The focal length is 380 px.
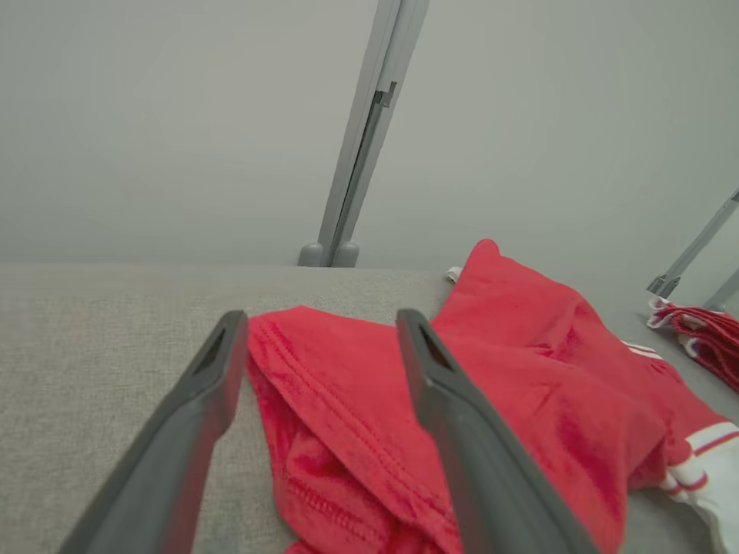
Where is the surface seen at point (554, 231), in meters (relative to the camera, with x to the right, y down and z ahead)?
(0.387, -0.097, 0.845)

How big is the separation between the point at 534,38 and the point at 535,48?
0.02 metres

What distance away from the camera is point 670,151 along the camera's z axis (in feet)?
2.68

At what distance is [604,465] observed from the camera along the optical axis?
159 mm

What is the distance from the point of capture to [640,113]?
0.73 metres

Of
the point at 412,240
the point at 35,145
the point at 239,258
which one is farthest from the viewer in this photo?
the point at 412,240

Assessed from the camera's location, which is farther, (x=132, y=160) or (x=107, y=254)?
(x=107, y=254)

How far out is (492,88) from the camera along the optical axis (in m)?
0.59

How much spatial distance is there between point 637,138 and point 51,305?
93.4 centimetres

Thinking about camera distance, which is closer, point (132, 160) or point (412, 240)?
point (132, 160)

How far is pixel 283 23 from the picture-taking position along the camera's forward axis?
431 millimetres

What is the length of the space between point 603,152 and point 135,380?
0.85m

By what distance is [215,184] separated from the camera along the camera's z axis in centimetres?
51.2

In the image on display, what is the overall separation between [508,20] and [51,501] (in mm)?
680

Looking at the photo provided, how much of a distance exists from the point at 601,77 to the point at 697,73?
0.23 metres

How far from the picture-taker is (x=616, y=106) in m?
0.70

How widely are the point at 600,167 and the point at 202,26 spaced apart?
0.74 metres

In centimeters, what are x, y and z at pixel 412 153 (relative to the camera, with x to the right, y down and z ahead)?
(6.6, -19.6, 61.3)

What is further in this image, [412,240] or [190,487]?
[412,240]

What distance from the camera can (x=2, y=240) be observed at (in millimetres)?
442

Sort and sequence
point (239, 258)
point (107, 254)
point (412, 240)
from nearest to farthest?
1. point (107, 254)
2. point (239, 258)
3. point (412, 240)

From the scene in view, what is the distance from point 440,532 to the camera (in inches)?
5.12

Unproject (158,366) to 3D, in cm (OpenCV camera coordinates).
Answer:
(-11.4, 4.9, 19.7)
